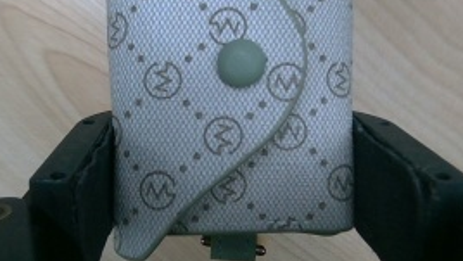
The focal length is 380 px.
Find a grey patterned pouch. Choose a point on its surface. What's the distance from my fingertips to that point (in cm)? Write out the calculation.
Where the fingertips would meet: pixel (229, 134), depth ~ 11.2 cm
Grey patterned pouch: pixel (232, 78), depth ~ 7.4 cm
Ahead = object depth - fingertip depth = 7.4 - 11.2 = -3.8 cm
Right of the fingertips ~ -0.2 cm
Down from the fingertips ~ -1.3 cm
Distance = sqrt(ahead**2 + right**2 + down**2) = sqrt((-3.8)**2 + (-0.2)**2 + (-1.3)**2) = 4.0 cm
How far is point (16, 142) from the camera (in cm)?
16.0
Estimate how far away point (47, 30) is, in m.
0.163
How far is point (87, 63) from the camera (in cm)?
16.3
